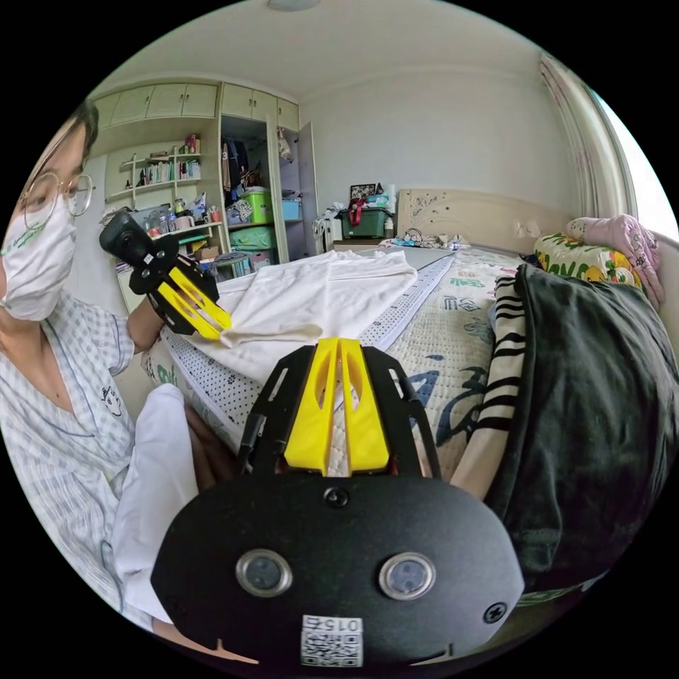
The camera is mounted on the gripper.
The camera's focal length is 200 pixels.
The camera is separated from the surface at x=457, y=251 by 1.3 meters.
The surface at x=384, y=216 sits 2.0 meters from the camera.
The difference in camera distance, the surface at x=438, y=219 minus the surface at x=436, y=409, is 1.7 meters.
